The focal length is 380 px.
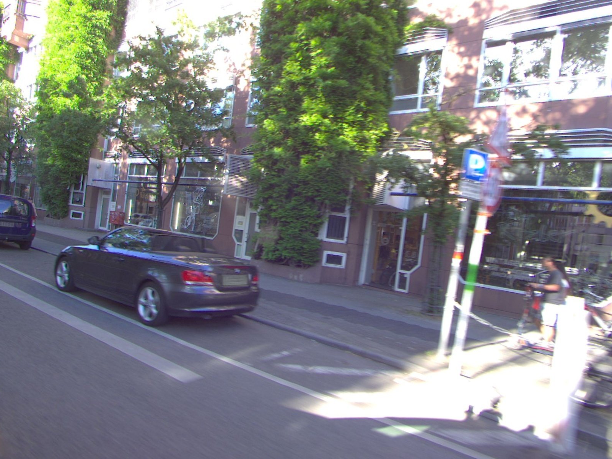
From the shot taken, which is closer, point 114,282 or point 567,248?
point 114,282

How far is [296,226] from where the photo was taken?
1260cm

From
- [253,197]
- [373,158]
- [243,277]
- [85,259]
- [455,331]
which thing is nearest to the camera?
[243,277]

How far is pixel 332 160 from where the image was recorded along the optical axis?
39.4 feet

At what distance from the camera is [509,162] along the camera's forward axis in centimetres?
452

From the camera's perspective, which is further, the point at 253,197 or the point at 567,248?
the point at 253,197

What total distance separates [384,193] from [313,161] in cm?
265

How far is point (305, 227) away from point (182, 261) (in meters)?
7.57

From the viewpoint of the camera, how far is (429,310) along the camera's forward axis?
920 centimetres

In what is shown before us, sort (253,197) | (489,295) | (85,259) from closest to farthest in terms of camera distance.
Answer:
(85,259) → (489,295) → (253,197)

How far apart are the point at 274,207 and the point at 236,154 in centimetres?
572

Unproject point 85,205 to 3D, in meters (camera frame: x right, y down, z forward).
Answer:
(-14.32, -1.49, 24.82)

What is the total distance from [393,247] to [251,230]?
20.7 feet

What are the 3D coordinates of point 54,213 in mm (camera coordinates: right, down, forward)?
(-16348, -1017, 24898)

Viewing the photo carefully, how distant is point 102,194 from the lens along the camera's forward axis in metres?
25.3

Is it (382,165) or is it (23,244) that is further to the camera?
(23,244)

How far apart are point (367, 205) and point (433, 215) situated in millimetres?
4118

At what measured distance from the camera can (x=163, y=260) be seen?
5.45 metres

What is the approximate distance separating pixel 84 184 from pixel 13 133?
24.7 feet

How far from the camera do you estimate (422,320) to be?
883cm

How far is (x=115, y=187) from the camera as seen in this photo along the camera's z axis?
81.4 feet

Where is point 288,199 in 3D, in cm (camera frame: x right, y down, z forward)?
(-61, -102, 1322)

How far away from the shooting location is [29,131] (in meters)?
28.9
